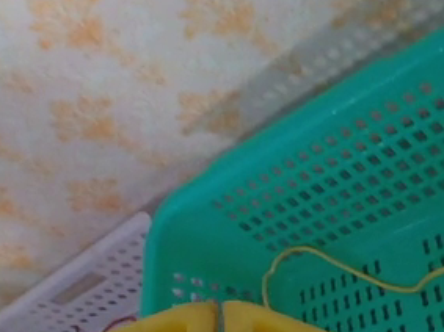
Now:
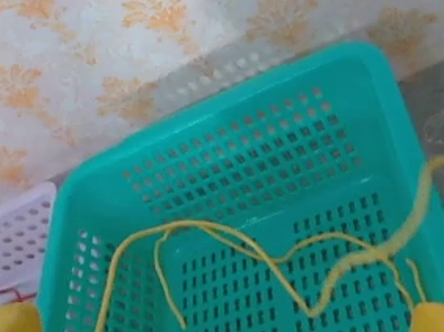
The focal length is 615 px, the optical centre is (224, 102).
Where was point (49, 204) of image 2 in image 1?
[145, 238]
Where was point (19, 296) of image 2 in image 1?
[138, 327]
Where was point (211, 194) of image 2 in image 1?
[318, 216]
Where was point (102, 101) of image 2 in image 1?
[183, 119]
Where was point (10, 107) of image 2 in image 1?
[88, 139]
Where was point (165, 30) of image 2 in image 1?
[234, 34]
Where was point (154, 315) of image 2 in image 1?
out of view
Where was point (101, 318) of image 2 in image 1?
out of view
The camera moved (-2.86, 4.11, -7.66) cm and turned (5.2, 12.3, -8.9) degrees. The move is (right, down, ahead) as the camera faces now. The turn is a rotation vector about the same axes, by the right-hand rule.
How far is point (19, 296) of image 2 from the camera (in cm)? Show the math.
In image 1: (138, 327)
Lens distortion: small
With the camera's turn undone = (138, 327) rotated by (-5.2, -12.3, 8.9) degrees = (-52, 381)
Shift in y = 381 - 296 = 85 px
Pixels from centre = 381 - 102 = 279 px
Depth = (focal length · move down - pixels from centre · move ahead) / shift = (615 · 4.11 - 279 · (-7.66)) / 85 = (2527.65 - (-2137.14)) / 85 = 4664.79 / 85 = 54.9 cm
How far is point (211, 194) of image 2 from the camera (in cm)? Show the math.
In image 1: (318, 216)
Lens distortion: small
With the camera's turn undone = (318, 216) rotated by (-5.2, -12.3, 8.9) degrees = (163, 277)
Shift in y = 277 - 194 = 83 px
Pixels from centre = 277 - 102 = 175 px
Depth = (focal length · move down - pixels from centre · move ahead) / shift = (615 · 4.11 - 175 · (-7.66)) / 83 = (2527.65 - (-1340.5)) / 83 = 3868.15 / 83 = 46.6 cm
